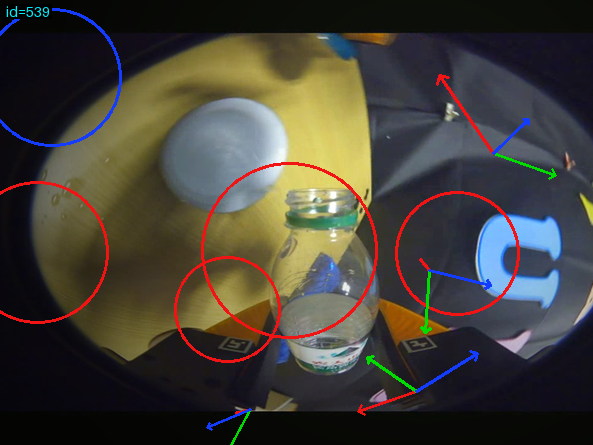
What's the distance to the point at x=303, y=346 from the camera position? 9 centimetres
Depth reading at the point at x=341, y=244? 9 centimetres
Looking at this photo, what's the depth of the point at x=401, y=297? 42 centimetres
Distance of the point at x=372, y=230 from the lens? 53 centimetres
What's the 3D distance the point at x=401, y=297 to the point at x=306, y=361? 43 centimetres
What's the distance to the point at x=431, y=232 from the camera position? 41 centimetres
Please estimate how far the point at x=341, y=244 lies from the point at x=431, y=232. 45 centimetres
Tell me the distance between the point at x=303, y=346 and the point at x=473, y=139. 67 centimetres
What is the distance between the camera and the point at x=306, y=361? 10 centimetres
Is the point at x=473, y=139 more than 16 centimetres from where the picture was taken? yes
